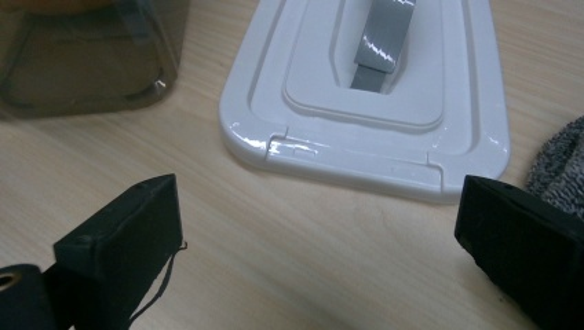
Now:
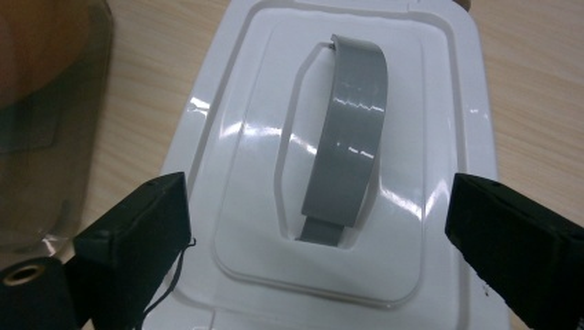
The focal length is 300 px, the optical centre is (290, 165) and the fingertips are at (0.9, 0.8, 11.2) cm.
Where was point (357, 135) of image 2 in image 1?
out of view
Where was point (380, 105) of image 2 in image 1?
out of view
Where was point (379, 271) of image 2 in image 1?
[411, 108]
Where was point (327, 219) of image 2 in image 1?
[373, 66]
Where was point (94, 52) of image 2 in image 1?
out of view
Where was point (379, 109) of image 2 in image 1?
out of view
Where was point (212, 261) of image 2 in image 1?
[283, 101]
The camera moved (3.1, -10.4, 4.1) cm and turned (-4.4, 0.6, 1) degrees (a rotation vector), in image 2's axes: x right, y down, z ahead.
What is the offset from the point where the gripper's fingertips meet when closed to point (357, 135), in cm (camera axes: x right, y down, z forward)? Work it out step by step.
In image 1: out of view, so can't triangulate
Depth ≈ 12.5 cm
Right of the camera = (x - centre x) × depth / focal length = (357 - 290) × 12.5 / 300 = 2.8 cm
Down from the camera = (y - centre y) × depth / focal length = (135 - 165) × 12.5 / 300 = -1.2 cm
Offset = (right, down, depth) - fingertips = (2.8, -1.2, 12.5) - (0.9, 0.8, 11.2) = (1.9, -2.0, 1.3) cm
If I closed now, would that point be between the fingertips? no
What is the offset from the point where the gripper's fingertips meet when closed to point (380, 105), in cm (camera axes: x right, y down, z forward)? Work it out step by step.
In image 1: out of view, so can't triangulate
Depth ≈ 12.6 cm
Right of the camera = (x - centre x) × depth / focal length = (380 - 290) × 12.6 / 300 = 3.8 cm
Down from the camera = (y - centre y) × depth / focal length = (105 - 165) × 12.6 / 300 = -2.5 cm
Offset = (right, down, depth) - fingertips = (3.8, -2.5, 12.6) - (0.9, 0.8, 11.2) = (2.9, -3.3, 1.4) cm
If I closed now, would that point be between the fingertips? no
